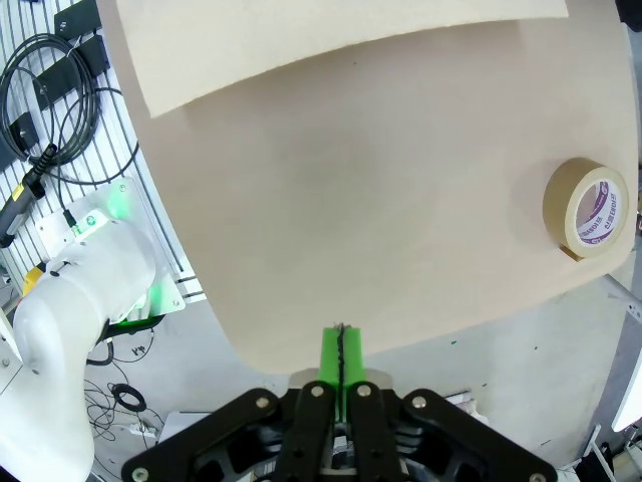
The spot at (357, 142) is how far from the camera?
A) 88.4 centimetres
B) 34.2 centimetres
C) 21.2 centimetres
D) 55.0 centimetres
B
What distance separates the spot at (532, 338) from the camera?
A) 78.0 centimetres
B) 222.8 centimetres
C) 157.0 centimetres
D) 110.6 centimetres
C
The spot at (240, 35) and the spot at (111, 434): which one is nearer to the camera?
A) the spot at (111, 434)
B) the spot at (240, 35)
B
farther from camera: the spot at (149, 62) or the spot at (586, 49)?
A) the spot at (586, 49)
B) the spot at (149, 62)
A
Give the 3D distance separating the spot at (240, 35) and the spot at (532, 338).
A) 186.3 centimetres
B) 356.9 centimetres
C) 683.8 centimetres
A
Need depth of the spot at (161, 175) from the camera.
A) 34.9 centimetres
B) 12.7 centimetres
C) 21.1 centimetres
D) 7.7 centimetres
A
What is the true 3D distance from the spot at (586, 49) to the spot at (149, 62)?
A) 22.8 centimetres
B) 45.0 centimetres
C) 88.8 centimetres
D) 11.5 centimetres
B
